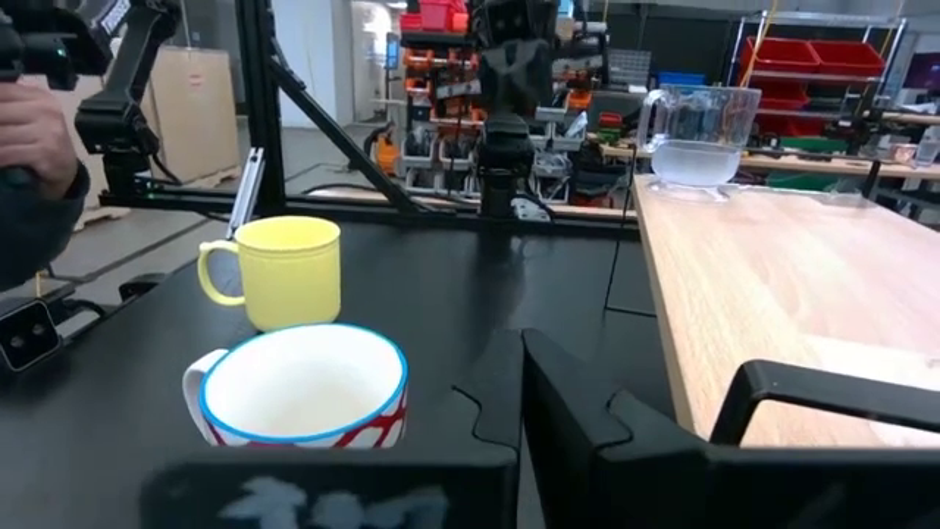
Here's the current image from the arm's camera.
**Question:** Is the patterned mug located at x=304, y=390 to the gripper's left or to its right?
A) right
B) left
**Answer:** B)

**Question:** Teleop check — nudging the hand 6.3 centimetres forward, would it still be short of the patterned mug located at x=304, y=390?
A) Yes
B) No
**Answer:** A)

